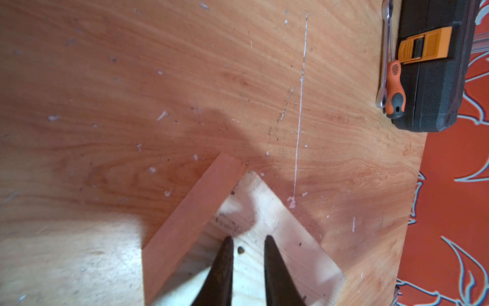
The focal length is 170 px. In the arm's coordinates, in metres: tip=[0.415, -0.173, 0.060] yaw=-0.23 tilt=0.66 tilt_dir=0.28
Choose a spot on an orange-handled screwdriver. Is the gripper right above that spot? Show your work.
Orange-handled screwdriver: at (394, 87)
Spot straight below the gripper: (242, 240)
Offset right in the image ~ 0.296 m
Offset up in the image ~ 0.107 m
Image right, in the arm's axes = (cos(yaw), sin(yaw)) = (cos(-0.23), sin(-0.23)) = (0.974, -0.228)
Image up, in the arm's axes = (-sin(yaw), cos(yaw)) = (0.228, 0.974)
Move = offset right * image right + offset up * image up = 0.296 * (0.974, -0.228) + 0.107 * (0.228, 0.974) = (0.313, 0.037) m
Target = tip + move = (0.415, -0.173) + (0.313, 0.037) = (0.728, -0.136) m
Distance to move = sqrt(0.313**2 + 0.037**2) = 0.315 m
Lined up (within 0.02 m)? 0.315 >= 0.02, so no
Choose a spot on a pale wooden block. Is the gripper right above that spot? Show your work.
Pale wooden block: at (278, 209)
Spot straight below the gripper: (242, 240)
Offset right in the image ~ 0.027 m
Offset up in the image ~ 0.011 m
Image right, in the arm's axes = (cos(yaw), sin(yaw)) = (cos(-0.23), sin(-0.23)) = (0.974, -0.228)
Image up, in the arm's axes = (-sin(yaw), cos(yaw)) = (0.228, 0.974)
Move = offset right * image right + offset up * image up = 0.027 * (0.974, -0.228) + 0.011 * (0.228, 0.974) = (0.029, 0.005) m
Target = tip + move = (0.415, -0.173) + (0.029, 0.005) = (0.444, -0.168) m
Distance to move = sqrt(0.029**2 + 0.005**2) = 0.029 m
Lined up (within 0.02 m)? 0.029 >= 0.02, so no
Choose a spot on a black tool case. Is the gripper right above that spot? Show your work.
Black tool case: at (428, 79)
Spot straight below the gripper: (242, 240)
Offset right in the image ~ 0.339 m
Offset up in the image ~ 0.118 m
Image right, in the arm's axes = (cos(yaw), sin(yaw)) = (cos(-0.23), sin(-0.23)) = (0.974, -0.228)
Image up, in the arm's axes = (-sin(yaw), cos(yaw)) = (0.228, 0.974)
Move = offset right * image right + offset up * image up = 0.339 * (0.974, -0.228) + 0.118 * (0.228, 0.974) = (0.357, 0.038) m
Target = tip + move = (0.415, -0.173) + (0.357, 0.038) = (0.772, -0.135) m
Distance to move = sqrt(0.357**2 + 0.038**2) = 0.359 m
Lined up (within 0.02 m)? 0.359 >= 0.02, so no
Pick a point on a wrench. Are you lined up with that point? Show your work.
Wrench: at (385, 53)
Spot straight below the gripper: (242, 240)
Offset right in the image ~ 0.278 m
Offset up in the image ~ 0.153 m
Image right, in the arm's axes = (cos(yaw), sin(yaw)) = (cos(-0.23), sin(-0.23)) = (0.974, -0.228)
Image up, in the arm's axes = (-sin(yaw), cos(yaw)) = (0.228, 0.974)
Move = offset right * image right + offset up * image up = 0.278 * (0.974, -0.228) + 0.153 * (0.228, 0.974) = (0.306, 0.086) m
Target = tip + move = (0.415, -0.173) + (0.306, 0.086) = (0.721, -0.087) m
Distance to move = sqrt(0.306**2 + 0.086**2) = 0.318 m
Lined up (within 0.02 m)? 0.318 >= 0.02, so no
